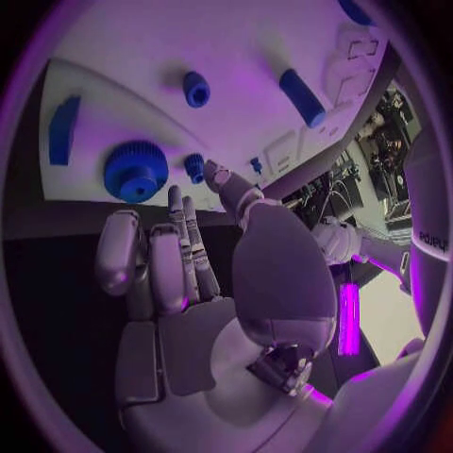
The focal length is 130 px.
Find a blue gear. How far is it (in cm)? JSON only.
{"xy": [137, 171], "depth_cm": 8.5}
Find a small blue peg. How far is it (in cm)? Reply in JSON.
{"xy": [192, 167], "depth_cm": 12.3}
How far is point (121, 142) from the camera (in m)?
0.071
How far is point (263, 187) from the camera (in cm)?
32.9
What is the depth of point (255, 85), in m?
0.075
